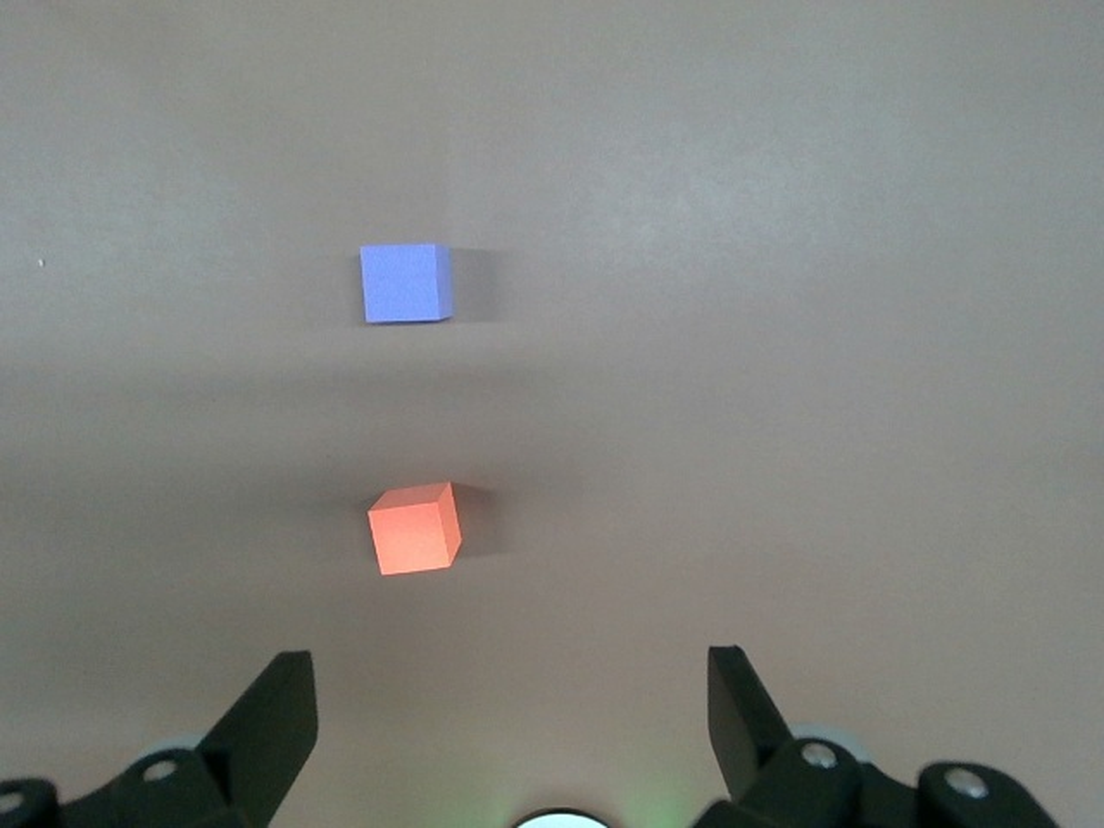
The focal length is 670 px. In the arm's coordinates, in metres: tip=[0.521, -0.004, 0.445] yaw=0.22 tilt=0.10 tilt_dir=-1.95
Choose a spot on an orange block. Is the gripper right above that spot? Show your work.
Orange block: pixel (416, 525)
Going straight down, the gripper lands at: (566, 385)
Gap right in the image ~ -0.127 m
Gap up in the image ~ -0.111 m
Image right, in the arm's axes = (cos(yaw), sin(yaw)) = (cos(0.22), sin(0.22)) = (0.976, 0.218)
Image up, in the arm's axes = (-sin(yaw), cos(yaw)) = (-0.218, 0.976)
Move = gap right * image right + gap up * image up = -0.127 * (0.976, 0.218) + (-0.111) * (-0.218, 0.976) = (-0.100, -0.136) m
Target = tip + move = (0.521, -0.004) + (-0.100, -0.136) = (0.421, -0.140) m
Length of the move = sqrt((-0.100)**2 + (-0.136)**2) = 0.169 m
Lined up (within 0.02 m)? 0.169 >= 0.02, so no
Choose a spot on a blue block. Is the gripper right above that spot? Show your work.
Blue block: pixel (407, 276)
Going straight down, the gripper lands at: (566, 385)
Gap right in the image ~ -0.122 m
Gap up in the image ~ 0.097 m
Image right, in the arm's axes = (cos(yaw), sin(yaw)) = (cos(0.22), sin(0.22)) = (0.976, 0.218)
Image up, in the arm's axes = (-sin(yaw), cos(yaw)) = (-0.218, 0.976)
Move = gap right * image right + gap up * image up = -0.122 * (0.976, 0.218) + 0.097 * (-0.218, 0.976) = (-0.140, 0.068) m
Target = tip + move = (0.521, -0.004) + (-0.140, 0.068) = (0.381, 0.064) m
Length of the move = sqrt((-0.140)**2 + 0.068**2) = 0.156 m
Lined up (within 0.02 m)? 0.156 >= 0.02, so no
